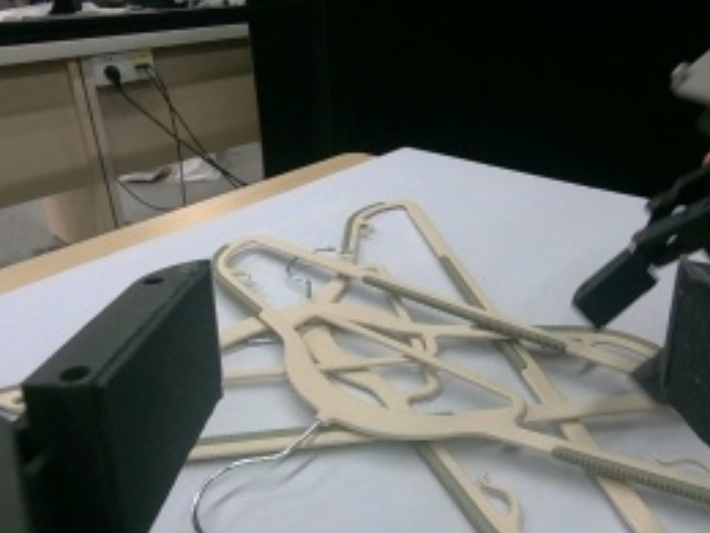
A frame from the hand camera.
<question>camera to point (72, 364) distance pls
I need it in millimetres. Leave out the unit.</question>
<answer>70</answer>
<question>How far apart are point (591, 173) and point (241, 20) in real space, point to point, in millimetres? Leave out the unit.</question>
<answer>884</answer>
<question>What's the spatial distance between point (72, 364) and point (165, 375), in millimetres? Leave out the unit.</question>
<answer>14</answer>
<question>So how far away from us is point (189, 34) in this picture, in millimetres? Leave out the unit.</question>
<answer>1630</answer>
<question>Estimate the distance from the camera to point (241, 20). I need it in millimetres. Leave out the unit.</question>
<answer>1401</answer>
<question>Report the point-to-point distance between point (301, 176) and point (189, 34). I need it in millimetres. Leave out the unit.</question>
<answer>1109</answer>
<question>Need depth of point (236, 479) from the camera. I need it in millimetres. Leave out the unit.</question>
<answer>285</answer>
